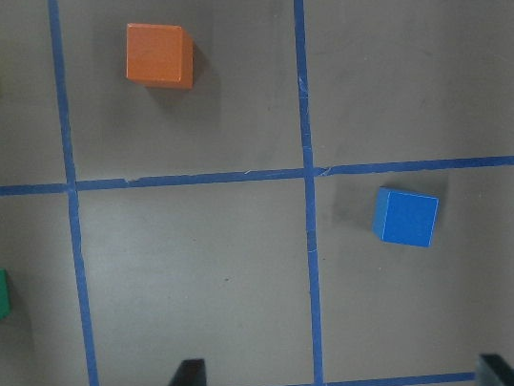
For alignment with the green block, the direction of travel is left.
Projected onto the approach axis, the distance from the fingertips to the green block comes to eleven inches.
